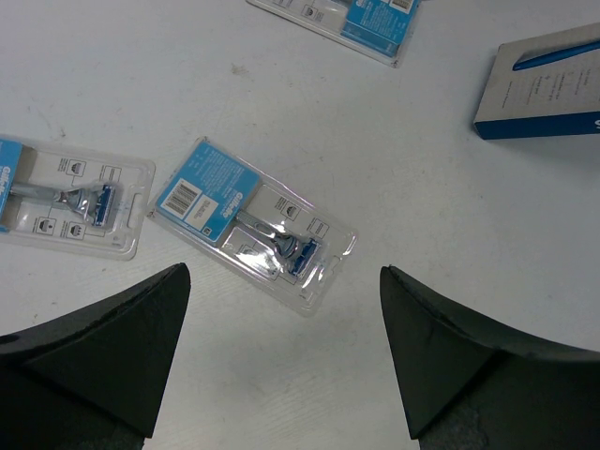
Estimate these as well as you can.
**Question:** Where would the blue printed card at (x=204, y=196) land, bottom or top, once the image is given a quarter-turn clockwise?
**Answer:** top

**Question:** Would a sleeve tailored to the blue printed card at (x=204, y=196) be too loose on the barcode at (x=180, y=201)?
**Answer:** yes

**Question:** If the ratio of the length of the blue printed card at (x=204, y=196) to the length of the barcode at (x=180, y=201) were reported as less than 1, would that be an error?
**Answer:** yes

